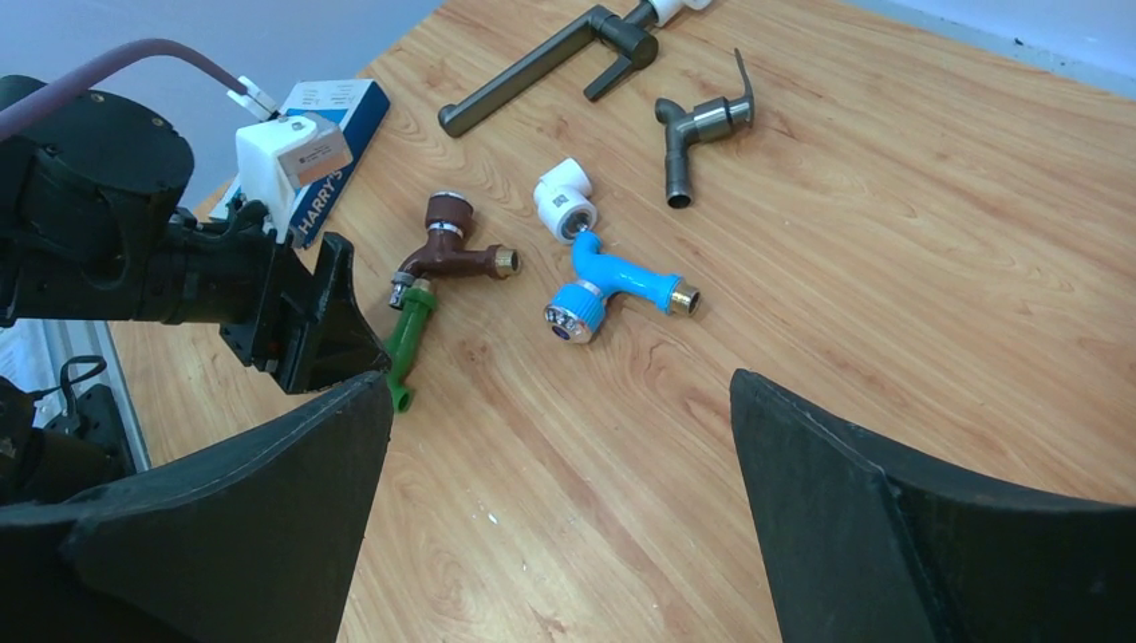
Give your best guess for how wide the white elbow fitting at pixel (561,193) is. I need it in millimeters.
51
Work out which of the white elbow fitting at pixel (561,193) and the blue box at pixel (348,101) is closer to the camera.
white elbow fitting
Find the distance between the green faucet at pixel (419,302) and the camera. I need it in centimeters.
46
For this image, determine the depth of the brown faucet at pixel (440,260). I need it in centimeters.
46
